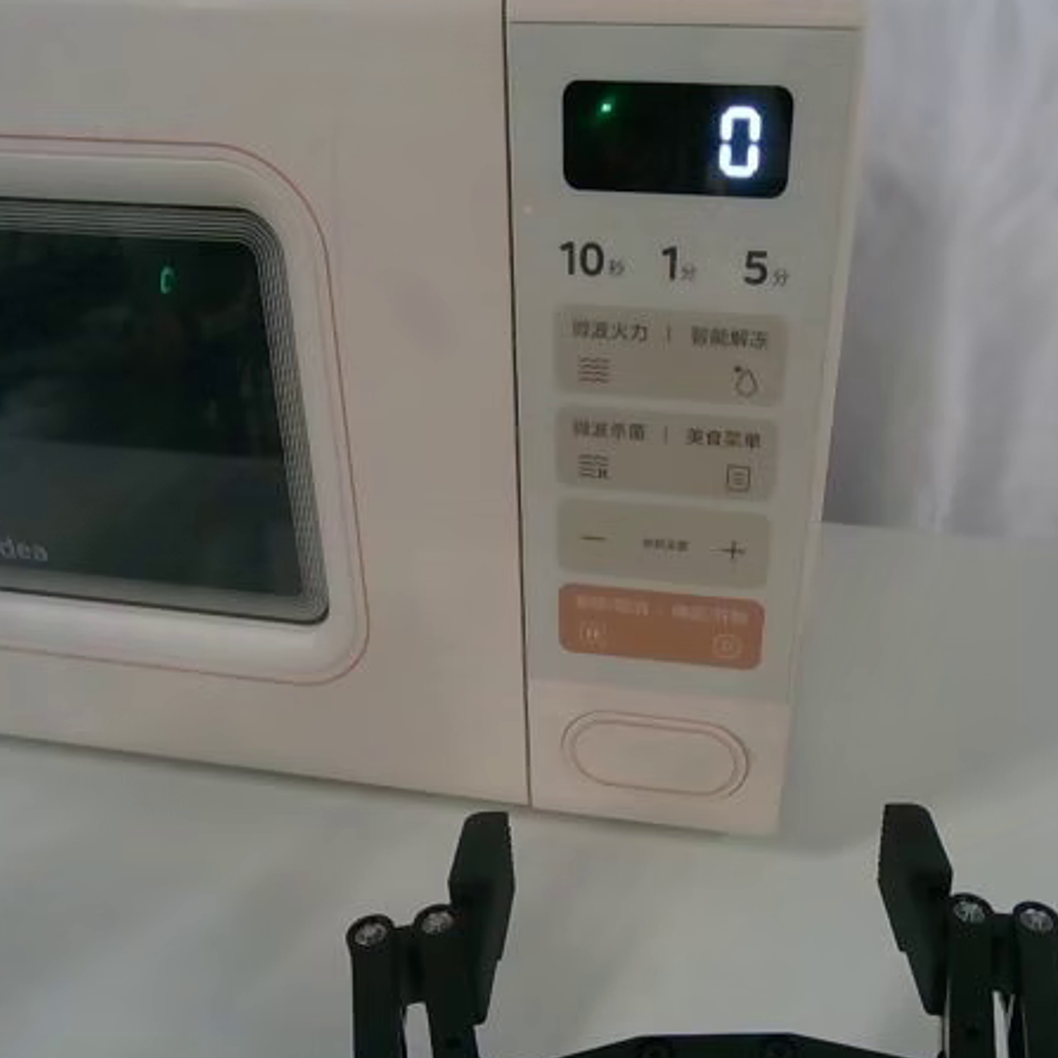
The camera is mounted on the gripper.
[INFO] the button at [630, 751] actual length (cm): 6
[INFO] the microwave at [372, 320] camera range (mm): 243
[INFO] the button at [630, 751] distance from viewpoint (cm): 29
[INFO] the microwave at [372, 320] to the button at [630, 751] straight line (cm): 15
